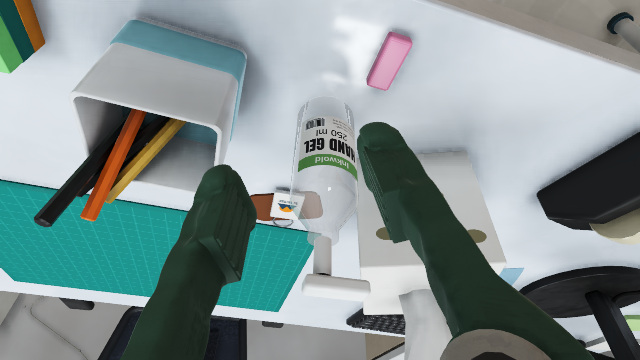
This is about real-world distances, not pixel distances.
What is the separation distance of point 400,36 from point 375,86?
1.67 inches

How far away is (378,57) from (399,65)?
18mm

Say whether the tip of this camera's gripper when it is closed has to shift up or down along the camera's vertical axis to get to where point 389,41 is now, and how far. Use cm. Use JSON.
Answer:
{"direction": "up", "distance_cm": 10.0}

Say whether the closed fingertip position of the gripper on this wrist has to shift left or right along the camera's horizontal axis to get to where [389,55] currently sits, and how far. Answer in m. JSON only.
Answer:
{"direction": "right", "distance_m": 0.059}

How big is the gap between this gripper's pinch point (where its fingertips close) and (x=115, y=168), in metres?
0.157

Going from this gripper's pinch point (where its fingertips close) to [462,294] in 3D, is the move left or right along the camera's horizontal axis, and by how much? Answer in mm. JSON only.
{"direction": "right", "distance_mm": 34}

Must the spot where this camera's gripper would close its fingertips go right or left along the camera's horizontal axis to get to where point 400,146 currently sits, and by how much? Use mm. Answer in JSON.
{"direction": "right", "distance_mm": 34}

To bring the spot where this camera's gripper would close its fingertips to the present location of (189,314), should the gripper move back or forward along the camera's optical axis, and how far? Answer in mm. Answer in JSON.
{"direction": "back", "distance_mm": 49}

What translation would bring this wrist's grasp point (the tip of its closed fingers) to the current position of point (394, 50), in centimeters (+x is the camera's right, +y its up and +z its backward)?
(6.2, 9.5, -11.4)

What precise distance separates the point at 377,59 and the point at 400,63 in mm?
18

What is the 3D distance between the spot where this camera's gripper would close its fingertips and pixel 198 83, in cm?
12.6

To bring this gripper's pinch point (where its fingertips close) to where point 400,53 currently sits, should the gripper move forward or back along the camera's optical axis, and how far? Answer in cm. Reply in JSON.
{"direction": "forward", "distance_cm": 11.6}

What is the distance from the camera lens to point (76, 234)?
0.486 metres

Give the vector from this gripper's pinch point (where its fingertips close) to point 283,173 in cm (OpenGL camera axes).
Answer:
(-3.4, 0.6, -24.1)

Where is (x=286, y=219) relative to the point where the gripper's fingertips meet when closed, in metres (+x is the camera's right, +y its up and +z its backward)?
(-0.038, -0.053, -0.306)

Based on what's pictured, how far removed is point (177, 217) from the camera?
44.5cm

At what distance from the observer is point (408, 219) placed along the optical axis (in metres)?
0.092

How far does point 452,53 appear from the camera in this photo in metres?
0.262

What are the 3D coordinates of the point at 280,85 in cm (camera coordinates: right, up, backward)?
(-3.4, 8.1, -28.8)

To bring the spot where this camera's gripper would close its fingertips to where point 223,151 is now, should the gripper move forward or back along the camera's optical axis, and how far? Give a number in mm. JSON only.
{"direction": "forward", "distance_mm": 107}
